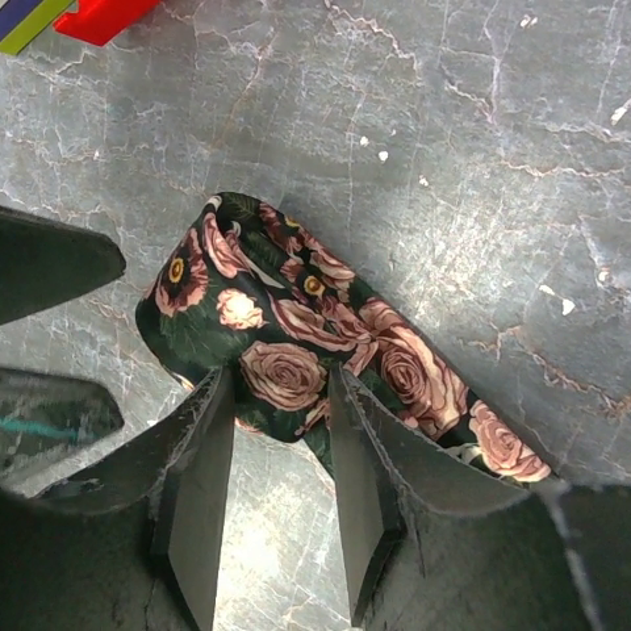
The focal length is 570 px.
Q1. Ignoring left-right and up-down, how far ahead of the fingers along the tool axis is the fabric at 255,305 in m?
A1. around 0.008 meters

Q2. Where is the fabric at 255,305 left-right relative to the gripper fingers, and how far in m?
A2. 0.006 meters to the left

